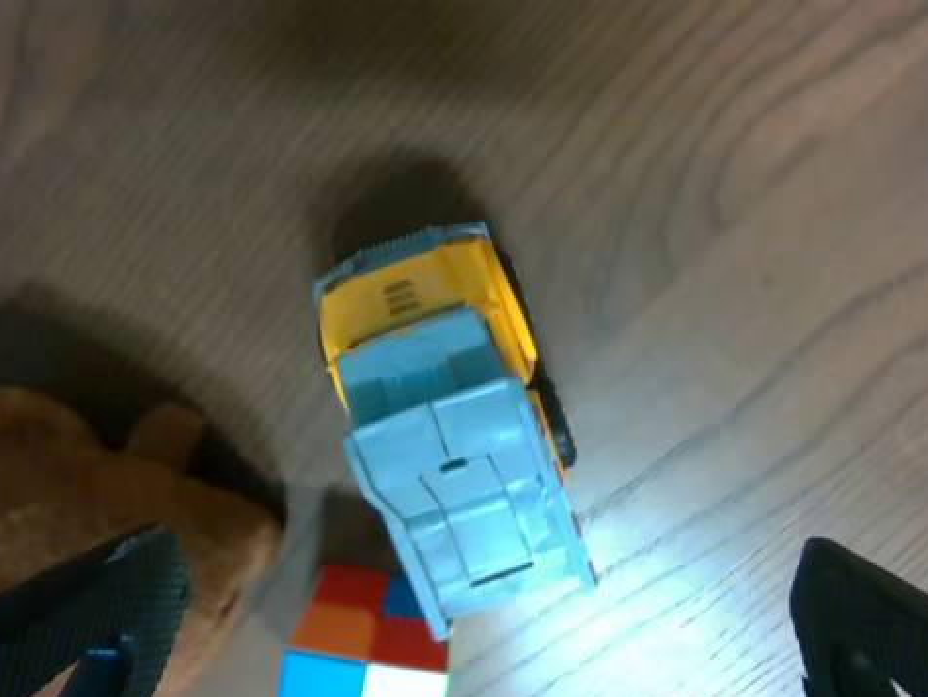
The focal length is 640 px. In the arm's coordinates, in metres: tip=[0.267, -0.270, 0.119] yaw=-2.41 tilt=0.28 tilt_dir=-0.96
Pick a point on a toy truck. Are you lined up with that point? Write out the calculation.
Toy truck: at (448, 432)
Going straight down, the gripper lands at: (471, 459)
Error right in the image ≈ -0.005 m
Error up in the image ≈ 0.006 m
Image right, in the arm's axes = (cos(yaw), sin(yaw)) = (cos(-2.41), sin(-2.41)) = (-0.744, -0.668)
Image up, in the arm's axes = (-sin(yaw), cos(yaw)) = (0.668, -0.744)
Move = error right × image right + error up × image up = -0.005 × (-0.744, -0.668) + 0.006 × (0.668, -0.744) = (0.008, -0.001) m
New position = tip + move = (0.267, -0.270) + (0.008, -0.001) = (0.275, -0.271) m
Distance to move = √(0.008² + (-0.001)²) = 0.008 m
Lined up (within 0.02 m)? 0.008 < 0.02, so yes
